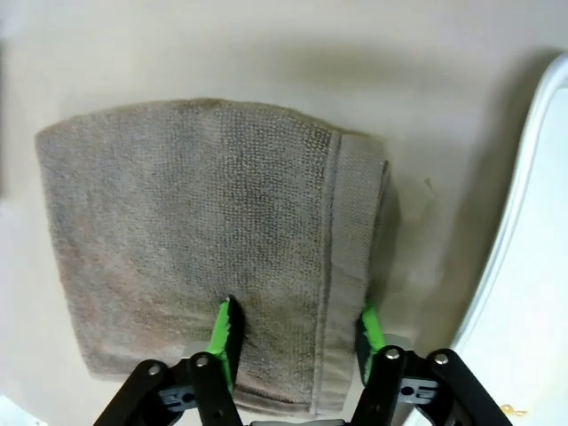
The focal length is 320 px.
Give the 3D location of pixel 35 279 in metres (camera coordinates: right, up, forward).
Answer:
(-0.178, -0.044, 0.182)

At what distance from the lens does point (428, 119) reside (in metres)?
0.12

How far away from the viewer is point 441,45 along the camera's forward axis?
4.23 inches

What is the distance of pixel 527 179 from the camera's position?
3.72 inches

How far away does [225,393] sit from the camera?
0.08m

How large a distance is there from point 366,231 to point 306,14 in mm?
88

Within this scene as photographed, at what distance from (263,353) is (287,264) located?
0.05m

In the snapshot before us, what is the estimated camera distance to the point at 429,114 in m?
0.12

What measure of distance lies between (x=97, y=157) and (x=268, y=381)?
135mm

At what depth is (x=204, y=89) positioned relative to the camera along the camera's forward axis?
0.13 meters

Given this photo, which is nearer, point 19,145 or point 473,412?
point 473,412

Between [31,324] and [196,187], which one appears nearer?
[196,187]

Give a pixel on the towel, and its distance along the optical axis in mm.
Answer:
(178, 204), 126 mm

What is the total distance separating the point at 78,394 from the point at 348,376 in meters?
0.25

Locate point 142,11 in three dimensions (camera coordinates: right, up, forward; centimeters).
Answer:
(-6.4, 9.4, 11.7)

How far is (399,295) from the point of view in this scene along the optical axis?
14.6 cm

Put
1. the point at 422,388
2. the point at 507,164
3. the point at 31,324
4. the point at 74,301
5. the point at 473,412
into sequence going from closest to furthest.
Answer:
the point at 473,412 → the point at 422,388 → the point at 507,164 → the point at 74,301 → the point at 31,324

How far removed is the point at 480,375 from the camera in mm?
154
